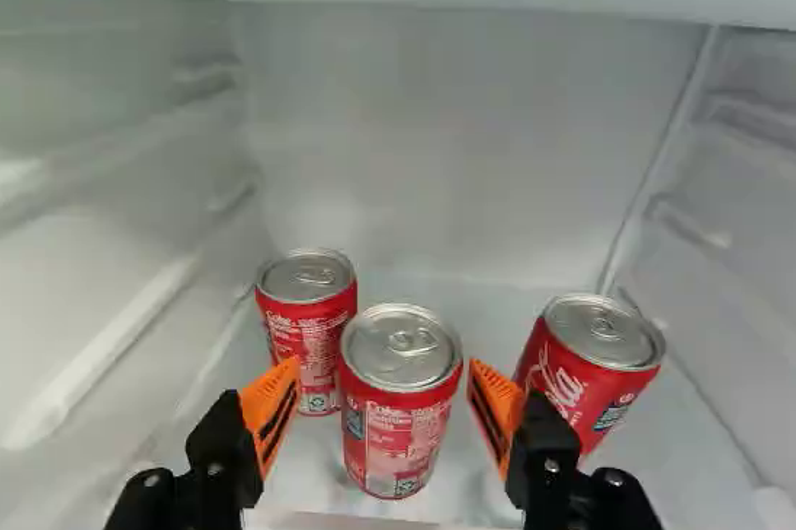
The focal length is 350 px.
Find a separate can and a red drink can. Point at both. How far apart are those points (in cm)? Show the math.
Separate can: at (401, 353), depth ≈ 15.1 cm
Red drink can: at (591, 353), depth ≈ 15.8 cm
Gap in the image plane ≈ 8.8 cm
Depth gap = 15.8 − 15.1 = 0.7 cm
Distance = √(gap in the image plane² + depth gap²) = √(8.8² + 0.7²) = 8.8 cm
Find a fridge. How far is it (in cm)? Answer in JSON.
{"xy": [513, 128], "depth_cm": 30.0}
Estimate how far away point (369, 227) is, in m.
0.36
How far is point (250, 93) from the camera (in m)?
0.29
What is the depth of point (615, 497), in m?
0.11
